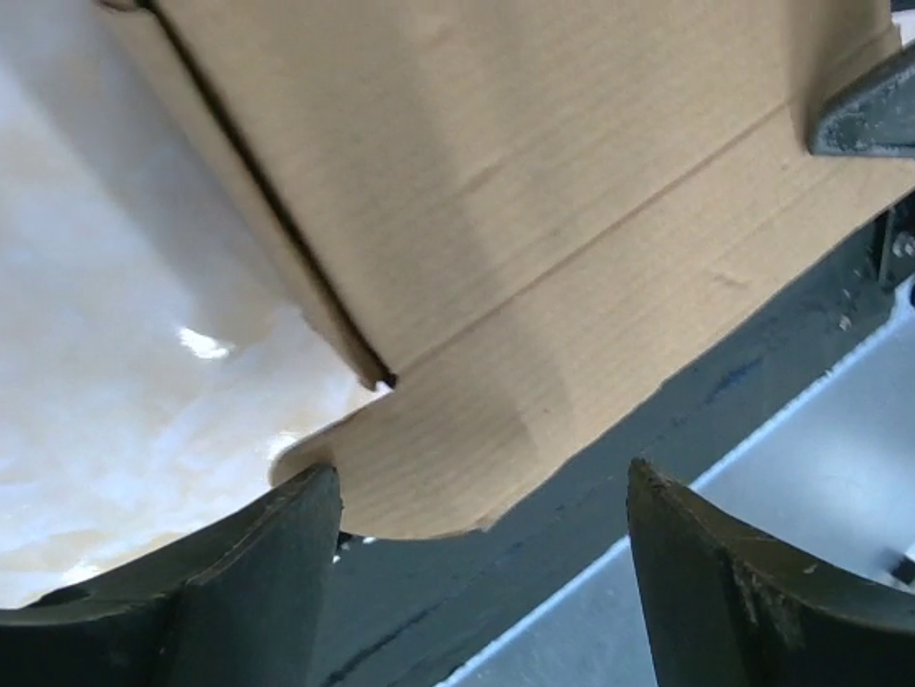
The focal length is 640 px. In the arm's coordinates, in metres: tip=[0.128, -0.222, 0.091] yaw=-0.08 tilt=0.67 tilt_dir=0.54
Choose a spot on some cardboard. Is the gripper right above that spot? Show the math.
Cardboard: at (536, 198)
Where the gripper would land: (460, 459)
Offset right in the picture ~ 0.024 m
Offset up in the picture ~ 0.058 m
Picture right, in the arm's axes = (cos(yaw), sin(yaw)) = (cos(-0.08), sin(-0.08)) = (0.997, -0.080)
Picture up, in the arm's axes = (-sin(yaw), cos(yaw)) = (0.080, 0.997)
Move = offset right * picture right + offset up * picture up = 0.024 * (0.997, -0.080) + 0.058 * (0.080, 0.997) = (0.029, 0.056) m
Goal = tip + move = (0.128, -0.222) + (0.029, 0.056) = (0.157, -0.166) m
Length of the move = sqrt(0.029**2 + 0.056**2) = 0.063 m
Lined up (within 0.02 m)? 0.063 >= 0.02, so no
